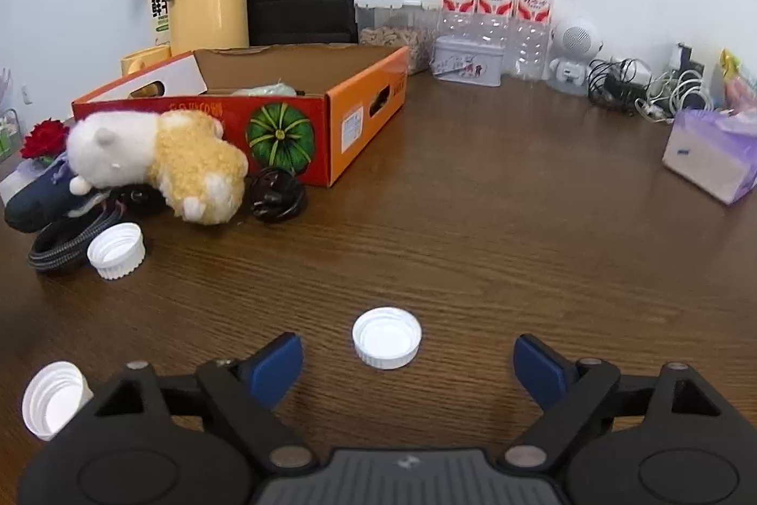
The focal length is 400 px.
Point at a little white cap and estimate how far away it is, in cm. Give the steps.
Location: (387, 335)
Edges: (353, 338), (420, 338)
Size in the image = 420 - 353 = 67 px
True size ≈ 3.0 cm
Depth = focal length · true size / size in the image = 400 · 3.0 / 67 = 17.9 cm
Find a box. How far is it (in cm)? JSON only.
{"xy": [408, 22], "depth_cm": 53.4}
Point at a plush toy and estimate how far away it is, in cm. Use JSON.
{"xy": [174, 151], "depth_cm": 21.6}
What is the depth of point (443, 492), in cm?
4.8
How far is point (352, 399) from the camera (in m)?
0.155
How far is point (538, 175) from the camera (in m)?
0.326
